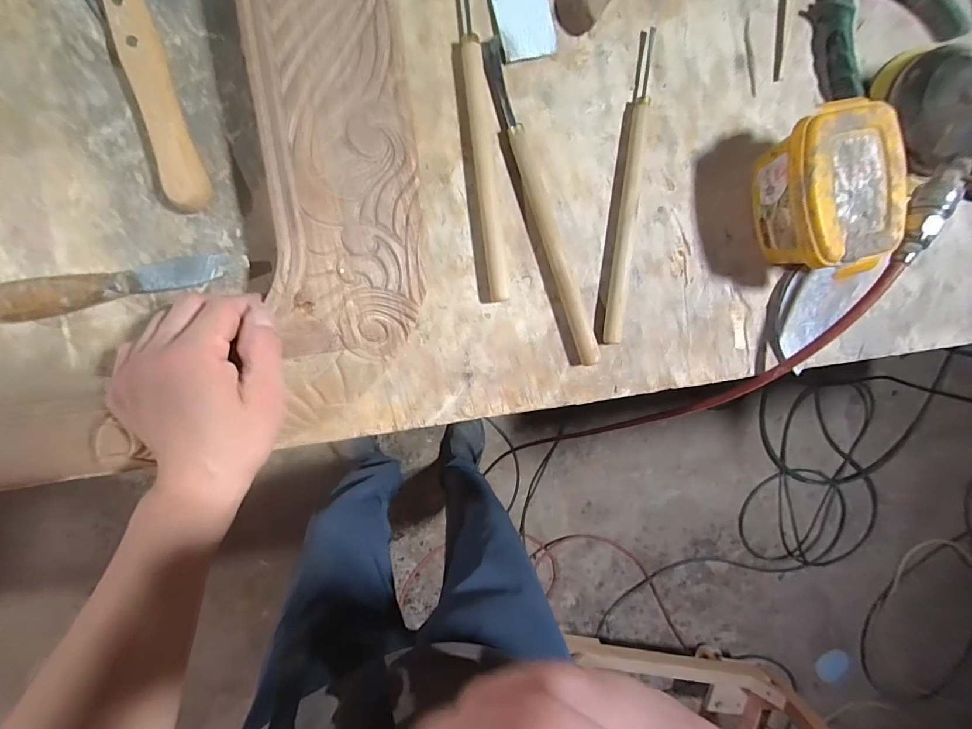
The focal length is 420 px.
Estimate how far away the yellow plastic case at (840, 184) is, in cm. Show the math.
Opposite edges: (851, 98), (851, 272)
Physical size ≈ 13.3 cm
Size in the image = 272 - 98 = 174 px
Distance from the camera = focal length * physical size / size in the image = 420 * 13.3 / 174 = 32.1 cm
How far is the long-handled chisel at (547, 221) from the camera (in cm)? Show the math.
Opposite edges: (484, 42), (591, 366)
Physical size ≈ 26.4 cm
Size in the image = sqrt((591 - 484)^2 + (366 - 42)^2) = 341 px
Distance from the camera = focal length * physical size / size in the image = 420 * 26.4 / 341 = 32.5 cm
